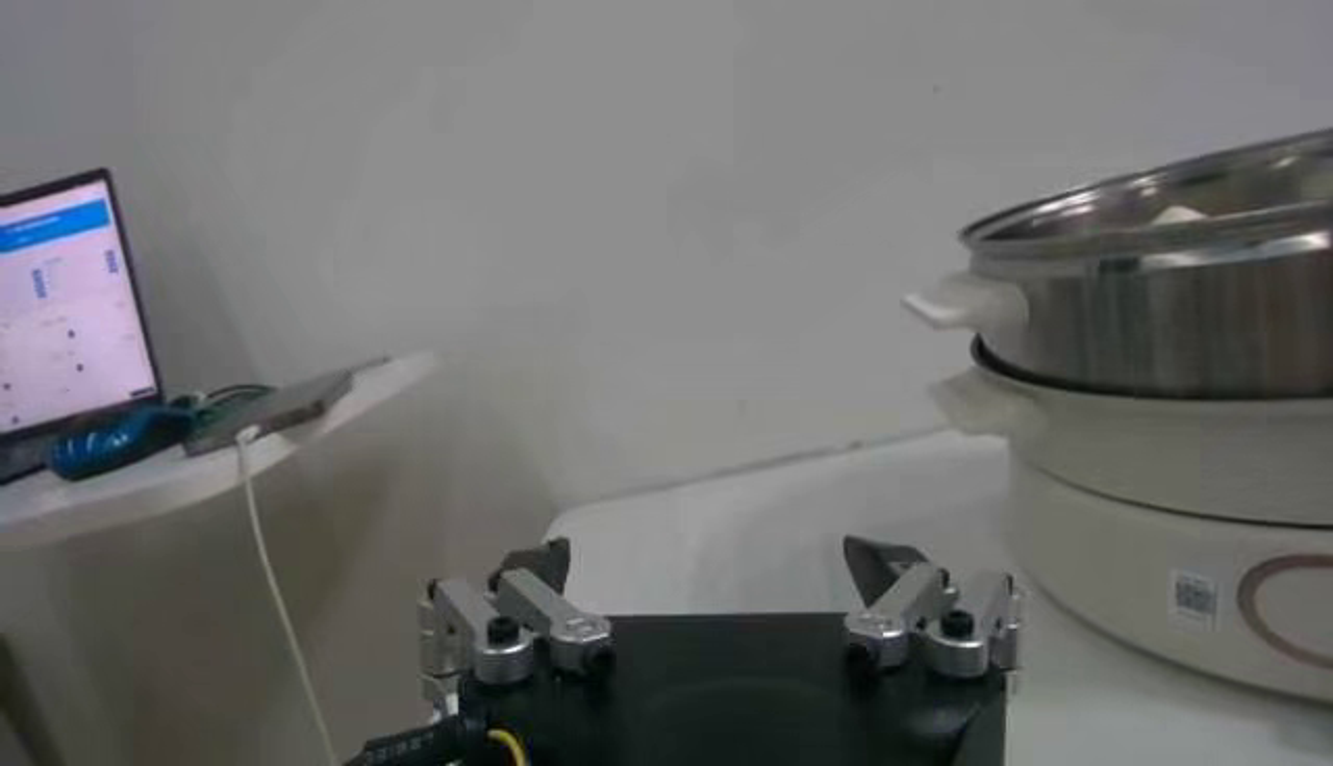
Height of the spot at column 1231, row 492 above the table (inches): 4.1
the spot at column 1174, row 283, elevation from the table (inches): 7.7
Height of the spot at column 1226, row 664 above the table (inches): 0.8
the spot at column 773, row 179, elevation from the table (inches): 11.1
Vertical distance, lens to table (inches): 10.5
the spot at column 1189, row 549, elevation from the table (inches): 2.9
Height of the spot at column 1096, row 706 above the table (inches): 0.0
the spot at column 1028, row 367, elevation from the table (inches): 6.0
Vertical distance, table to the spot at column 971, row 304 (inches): 7.5
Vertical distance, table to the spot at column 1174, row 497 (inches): 3.9
